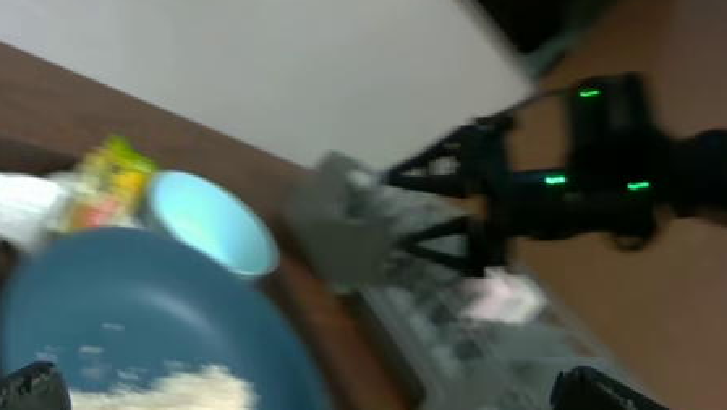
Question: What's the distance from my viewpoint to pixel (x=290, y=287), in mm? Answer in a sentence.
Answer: Pixel (x=290, y=287) has a depth from the camera of 531 mm.

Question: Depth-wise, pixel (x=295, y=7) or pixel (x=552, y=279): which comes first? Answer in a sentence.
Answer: Between pixel (x=295, y=7) and pixel (x=552, y=279), the one closer to the camera is pixel (x=295, y=7).

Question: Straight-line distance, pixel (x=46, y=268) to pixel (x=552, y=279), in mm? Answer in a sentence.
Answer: Measured point to point, pixel (x=46, y=268) and pixel (x=552, y=279) are 870 mm apart.

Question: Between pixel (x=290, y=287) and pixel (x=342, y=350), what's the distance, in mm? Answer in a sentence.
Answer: The distance from pixel (x=290, y=287) to pixel (x=342, y=350) is 82 mm.

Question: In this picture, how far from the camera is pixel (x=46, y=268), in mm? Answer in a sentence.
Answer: From the viewpoint of this photo, pixel (x=46, y=268) is 262 mm away.

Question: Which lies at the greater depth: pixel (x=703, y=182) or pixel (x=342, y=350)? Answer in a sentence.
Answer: Comparing pixel (x=342, y=350) and pixel (x=703, y=182), the more distant object is pixel (x=342, y=350).

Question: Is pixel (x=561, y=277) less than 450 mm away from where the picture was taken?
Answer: no

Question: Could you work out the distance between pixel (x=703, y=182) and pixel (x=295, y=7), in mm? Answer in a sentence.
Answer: The distance separating pixel (x=703, y=182) and pixel (x=295, y=7) is roughly 503 mm.

